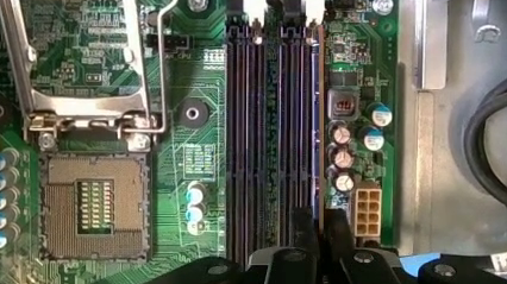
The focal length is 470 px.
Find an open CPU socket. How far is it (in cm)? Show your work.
Pixel: (96, 203)
Opposite edges: (41, 207), (148, 207)
Apparent span = 148 - 41 = 107 px
Physical span: about 4.1 cm
Depth = focal length * physical span / apparent span = 470 * 4.1 / 107 = 18.0 cm
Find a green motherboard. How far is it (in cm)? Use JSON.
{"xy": [185, 144], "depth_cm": 18.3}
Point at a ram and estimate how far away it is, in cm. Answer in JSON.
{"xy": [319, 131], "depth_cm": 17.3}
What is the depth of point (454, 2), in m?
0.200
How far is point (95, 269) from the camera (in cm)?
18.4
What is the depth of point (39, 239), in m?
0.181
